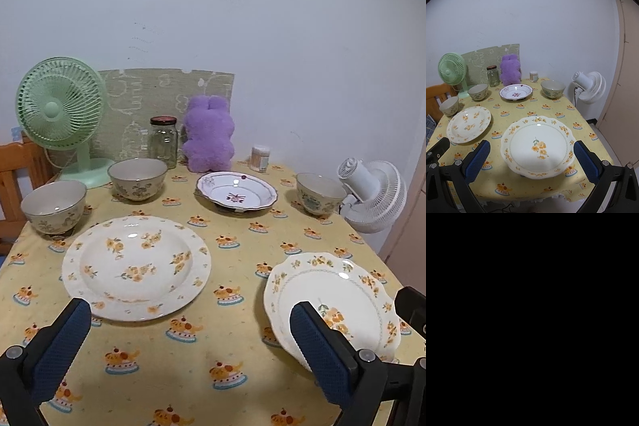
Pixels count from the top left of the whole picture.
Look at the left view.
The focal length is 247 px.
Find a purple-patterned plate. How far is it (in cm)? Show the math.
Position in the image: (237, 193)
Edge pixels: (197, 184), (276, 200)
Apparent span = sqrt((276 - 197)^2 + (200 - 184)^2) = 81 px
Actual span ≈ 17.5 cm
Distance = focal length * actual span / apparent span = 247 * 17.5 / 81 = 53.4 cm
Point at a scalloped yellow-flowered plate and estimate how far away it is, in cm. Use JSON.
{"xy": [332, 303], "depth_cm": 30.4}
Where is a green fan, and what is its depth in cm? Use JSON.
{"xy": [61, 111], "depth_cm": 40.4}
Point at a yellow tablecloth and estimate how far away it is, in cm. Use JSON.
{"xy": [171, 356], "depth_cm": 24.9}
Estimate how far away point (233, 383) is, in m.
0.222
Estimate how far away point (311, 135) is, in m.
0.749
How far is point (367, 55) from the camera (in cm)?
56.2
